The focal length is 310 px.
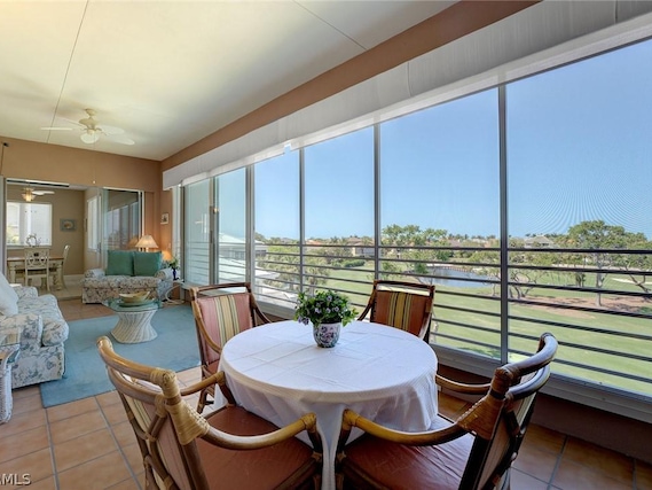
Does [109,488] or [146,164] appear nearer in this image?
[109,488]

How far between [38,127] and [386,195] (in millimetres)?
5057

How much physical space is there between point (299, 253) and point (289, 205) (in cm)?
61

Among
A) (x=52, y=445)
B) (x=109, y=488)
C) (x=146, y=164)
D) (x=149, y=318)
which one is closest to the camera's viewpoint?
(x=109, y=488)

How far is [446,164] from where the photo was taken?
254 centimetres

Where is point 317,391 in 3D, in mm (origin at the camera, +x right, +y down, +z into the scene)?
(-29, 506, 1078)

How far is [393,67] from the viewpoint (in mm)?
2461

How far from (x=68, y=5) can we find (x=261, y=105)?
191 cm

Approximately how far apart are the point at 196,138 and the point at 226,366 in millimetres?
4633

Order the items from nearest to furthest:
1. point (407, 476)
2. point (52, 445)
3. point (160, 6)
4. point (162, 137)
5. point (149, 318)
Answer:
point (407, 476) < point (52, 445) < point (160, 6) < point (149, 318) < point (162, 137)

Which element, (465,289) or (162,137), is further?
(162,137)

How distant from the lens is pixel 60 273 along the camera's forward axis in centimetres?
670

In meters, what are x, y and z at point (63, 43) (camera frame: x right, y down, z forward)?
(-2.13, -1.64, 2.47)

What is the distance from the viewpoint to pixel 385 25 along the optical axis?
7.68ft

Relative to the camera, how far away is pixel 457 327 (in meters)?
2.51

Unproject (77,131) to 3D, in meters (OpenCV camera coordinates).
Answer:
(-3.65, -1.66, 4.46)

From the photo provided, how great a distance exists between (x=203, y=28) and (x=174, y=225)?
439cm

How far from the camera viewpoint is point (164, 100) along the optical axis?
3.53 metres

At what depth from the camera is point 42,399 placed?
2.22m

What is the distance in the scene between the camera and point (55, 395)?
7.51 ft

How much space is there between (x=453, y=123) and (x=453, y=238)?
0.91m

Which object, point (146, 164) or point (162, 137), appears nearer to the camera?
point (162, 137)

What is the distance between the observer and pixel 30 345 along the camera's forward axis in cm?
237
